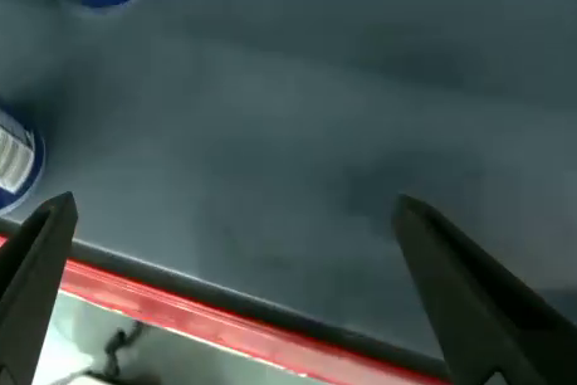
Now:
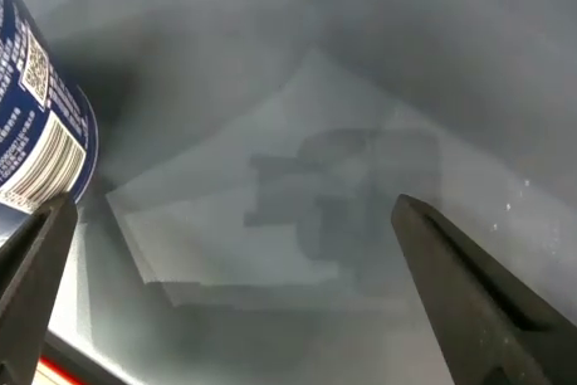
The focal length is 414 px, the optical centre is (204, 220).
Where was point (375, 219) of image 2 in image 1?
[214, 113]
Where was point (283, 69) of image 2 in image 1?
[139, 47]
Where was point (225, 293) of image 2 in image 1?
[133, 182]
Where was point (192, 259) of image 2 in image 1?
[110, 169]
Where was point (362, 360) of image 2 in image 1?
[224, 195]
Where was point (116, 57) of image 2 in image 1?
[43, 74]
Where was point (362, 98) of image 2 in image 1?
[190, 47]
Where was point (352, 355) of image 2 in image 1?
[217, 194]
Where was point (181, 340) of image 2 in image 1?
[114, 215]
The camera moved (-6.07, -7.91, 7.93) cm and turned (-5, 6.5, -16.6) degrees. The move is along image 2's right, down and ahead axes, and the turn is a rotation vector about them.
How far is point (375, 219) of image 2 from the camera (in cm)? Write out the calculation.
In image 1: (214, 113)
Lens distortion: small
Without the rotation = (214, 113) rotated by (5, -6.5, 16.6) degrees = (204, 75)
Shift in x = 204 - 375 = -171 px
Pixels from centre = 204 - 204 = 0 px
Depth = (focal length × move right - pixels from centre × move ahead) / shift = (414 × (-6.07) - 0 × 7.93) / (-171) = (-2512.98 - 0) / (-171) = -2512.98 / (-171) = 14.7 cm
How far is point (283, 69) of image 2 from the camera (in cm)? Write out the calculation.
In image 1: (139, 47)
Lens distortion: small
Without the rotation = (139, 47) rotated by (5, -6.5, 16.6) degrees = (148, -20)
Shift in x = 148 - 283 = -135 px
Pixels from centre = 148 - 204 = -56 px
Depth = (focal length × move right - pixels from centre × move ahead) / shift = (414 × (-6.07) - (-56) × 7.93) / (-135) = (-2512.98 - (-444.08)) / (-135) = -2068.9 / (-135) = 15.3 cm
